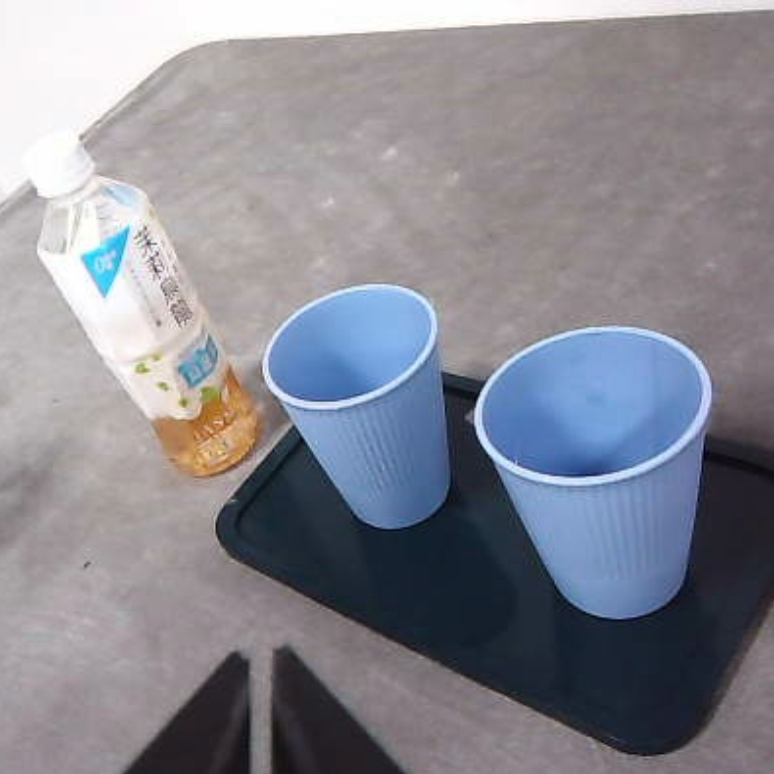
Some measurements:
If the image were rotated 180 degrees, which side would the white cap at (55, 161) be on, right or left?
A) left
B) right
B)

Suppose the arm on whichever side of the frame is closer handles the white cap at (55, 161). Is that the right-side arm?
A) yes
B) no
B)

